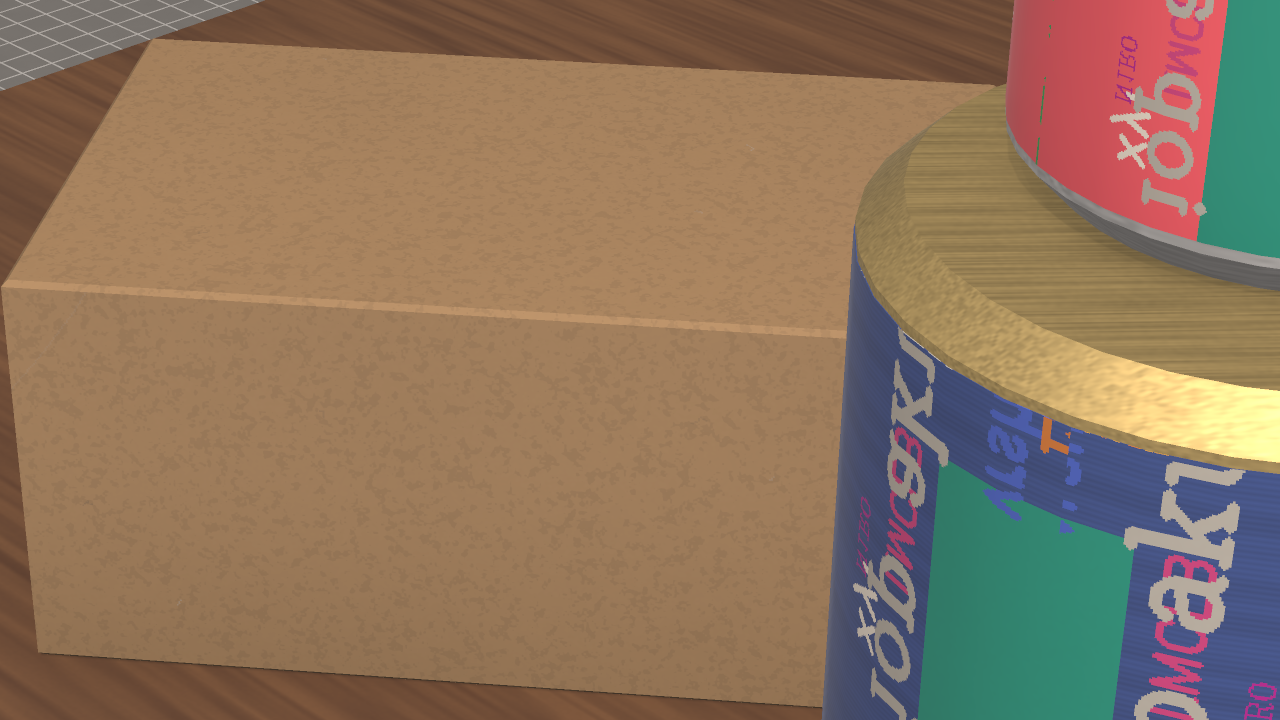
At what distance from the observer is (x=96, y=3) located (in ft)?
10.008

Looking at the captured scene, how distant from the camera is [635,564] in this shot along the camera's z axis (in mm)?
414

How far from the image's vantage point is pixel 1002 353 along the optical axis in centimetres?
22.8

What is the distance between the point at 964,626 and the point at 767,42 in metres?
0.414

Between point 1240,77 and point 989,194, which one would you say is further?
point 989,194

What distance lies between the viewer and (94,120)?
1.967 feet

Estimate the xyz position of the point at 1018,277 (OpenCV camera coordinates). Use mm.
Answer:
(31, -7, 234)

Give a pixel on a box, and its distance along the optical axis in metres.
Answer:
(449, 368), 0.401 metres

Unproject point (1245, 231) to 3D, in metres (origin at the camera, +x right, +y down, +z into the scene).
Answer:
(0.048, -0.010, 0.227)

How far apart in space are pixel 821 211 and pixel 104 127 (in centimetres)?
11.4

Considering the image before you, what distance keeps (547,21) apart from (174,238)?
0.820 ft

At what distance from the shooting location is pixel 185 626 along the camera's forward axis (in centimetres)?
42.7

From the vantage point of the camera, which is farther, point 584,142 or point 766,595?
point 584,142

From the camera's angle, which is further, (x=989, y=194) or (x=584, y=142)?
(x=584, y=142)

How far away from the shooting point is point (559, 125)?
17.69 inches

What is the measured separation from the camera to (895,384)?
0.786ft

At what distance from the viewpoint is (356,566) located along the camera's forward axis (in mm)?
419

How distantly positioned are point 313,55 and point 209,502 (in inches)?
3.58
